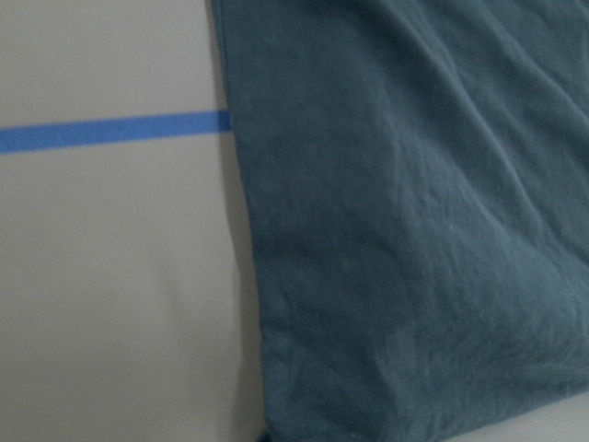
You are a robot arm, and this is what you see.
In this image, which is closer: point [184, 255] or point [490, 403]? point [184, 255]
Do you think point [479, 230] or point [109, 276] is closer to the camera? point [109, 276]
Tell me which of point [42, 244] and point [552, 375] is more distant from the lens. point [552, 375]
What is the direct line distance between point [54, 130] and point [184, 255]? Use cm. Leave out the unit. 6.8
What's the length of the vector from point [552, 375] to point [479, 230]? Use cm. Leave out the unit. 8.5
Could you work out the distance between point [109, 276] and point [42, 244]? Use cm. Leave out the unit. 2.6
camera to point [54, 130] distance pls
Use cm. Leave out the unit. 16.1
